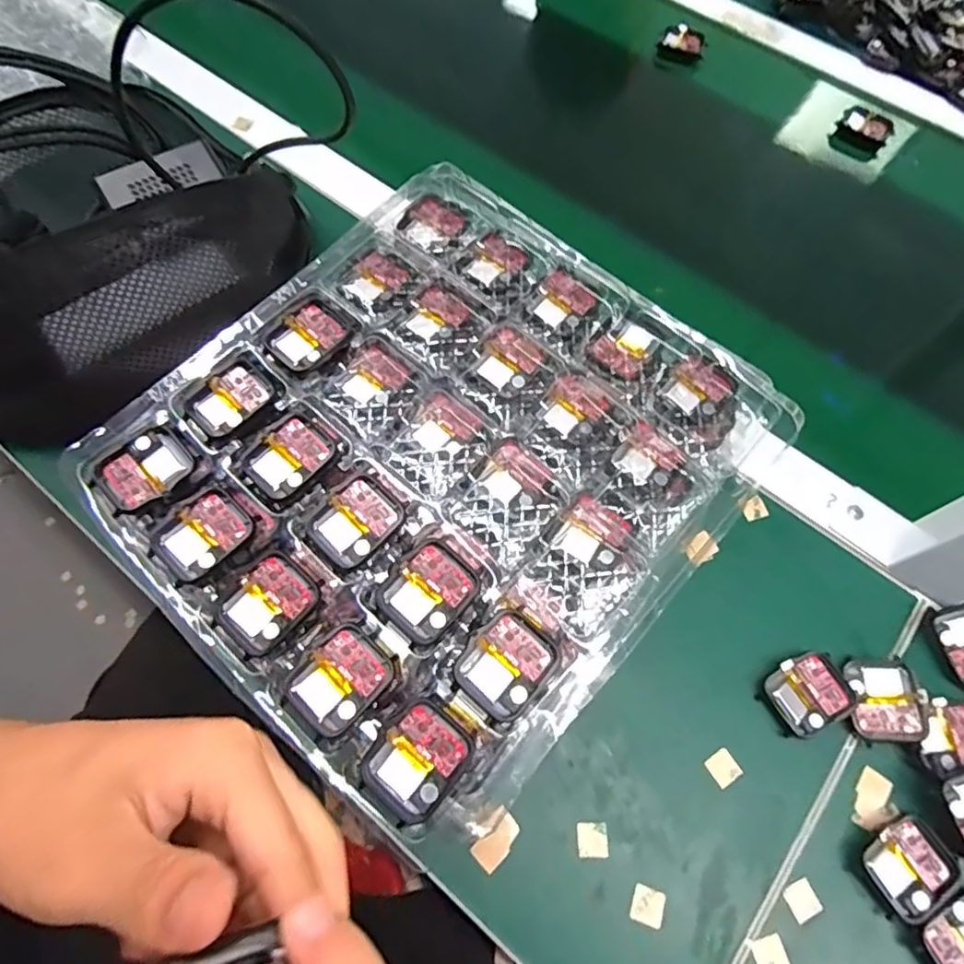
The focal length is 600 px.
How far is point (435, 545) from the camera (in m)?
0.309
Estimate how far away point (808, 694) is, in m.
0.336
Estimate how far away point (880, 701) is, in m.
0.331
